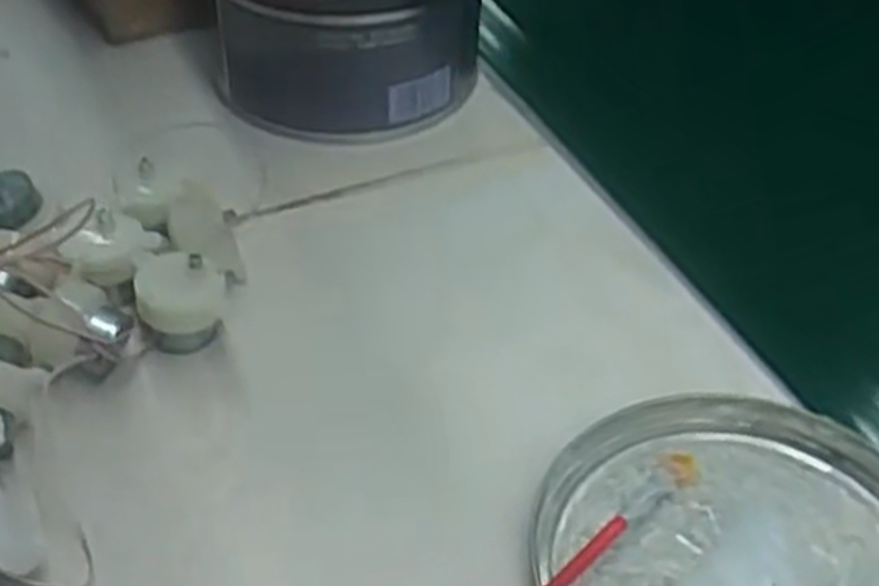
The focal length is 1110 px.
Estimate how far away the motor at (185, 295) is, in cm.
40.7
